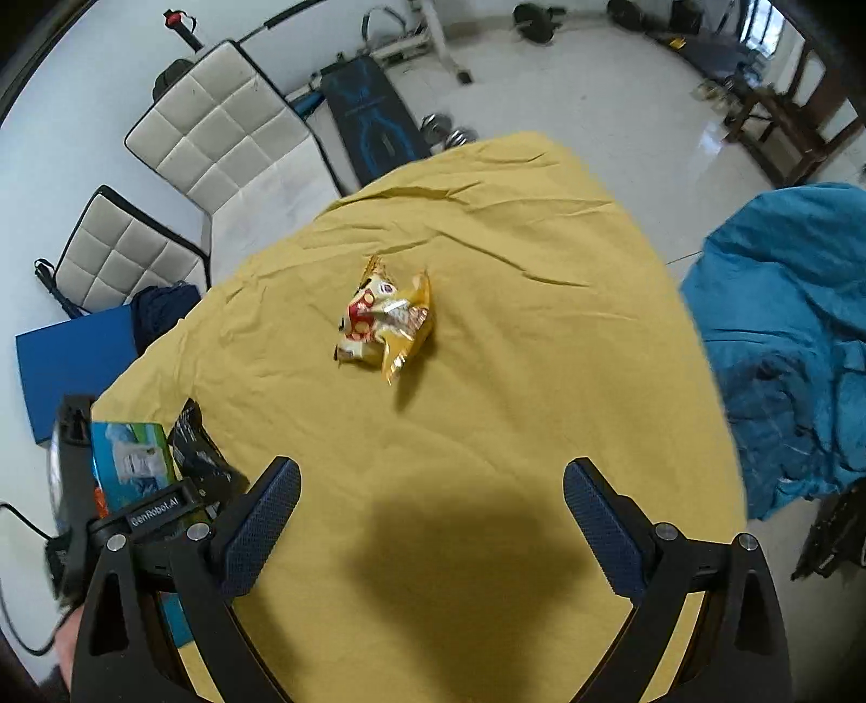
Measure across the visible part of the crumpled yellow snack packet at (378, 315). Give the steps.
Physical size ≈ 5.6 cm
Edge pixels: (349, 303), (428, 337)
Size in the image = √((428 − 349)² + (337 − 303)²) = 86 px
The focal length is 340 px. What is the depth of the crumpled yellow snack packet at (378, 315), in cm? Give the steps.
Distance = focal length × physical size / size in the image = 340 × 5.6 / 86 = 22.1 cm
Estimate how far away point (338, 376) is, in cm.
22.9
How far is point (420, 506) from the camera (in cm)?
20.5
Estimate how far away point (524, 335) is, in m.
0.20
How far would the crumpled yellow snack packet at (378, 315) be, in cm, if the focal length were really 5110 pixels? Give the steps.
Distance = focal length × physical size / size in the image = 5110 × 5.6 / 86 = 332.7 cm
